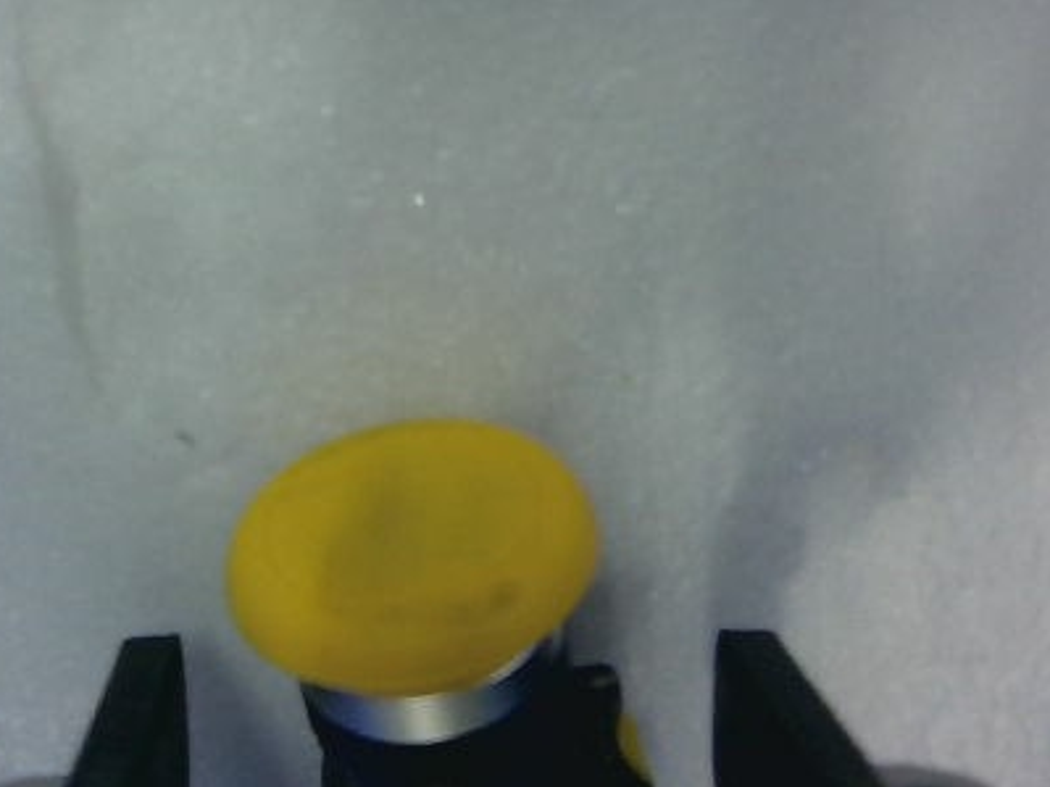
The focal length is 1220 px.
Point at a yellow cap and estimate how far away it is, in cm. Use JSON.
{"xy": [422, 551], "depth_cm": 12.5}
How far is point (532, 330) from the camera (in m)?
0.14
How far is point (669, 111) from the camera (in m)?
0.14
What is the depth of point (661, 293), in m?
0.14
